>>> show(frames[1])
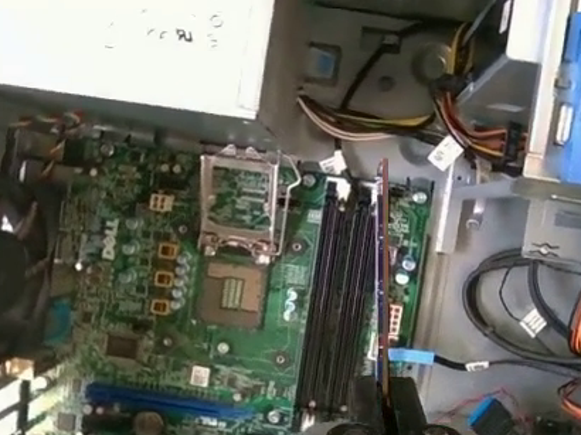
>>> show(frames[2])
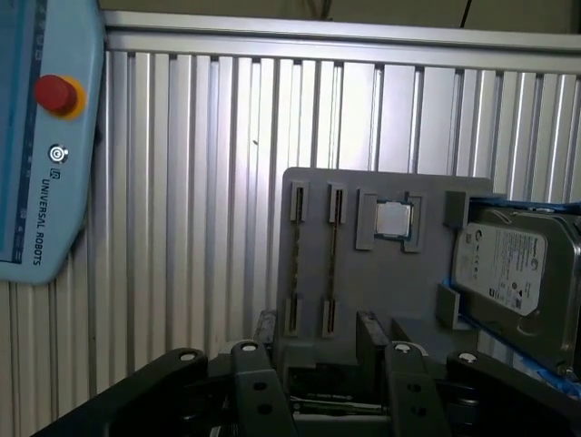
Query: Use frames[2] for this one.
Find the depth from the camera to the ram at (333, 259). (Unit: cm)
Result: 34.8 cm
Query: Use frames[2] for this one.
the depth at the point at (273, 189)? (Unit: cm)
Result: 35.2 cm
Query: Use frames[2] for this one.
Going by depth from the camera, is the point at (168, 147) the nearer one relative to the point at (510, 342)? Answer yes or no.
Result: No
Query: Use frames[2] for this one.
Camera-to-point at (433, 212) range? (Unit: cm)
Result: 34.9 cm
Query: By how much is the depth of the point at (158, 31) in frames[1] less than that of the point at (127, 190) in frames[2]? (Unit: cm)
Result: 12.7 cm
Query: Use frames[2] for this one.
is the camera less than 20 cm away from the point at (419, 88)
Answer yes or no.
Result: No
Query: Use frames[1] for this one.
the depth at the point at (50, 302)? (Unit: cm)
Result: 33.2 cm
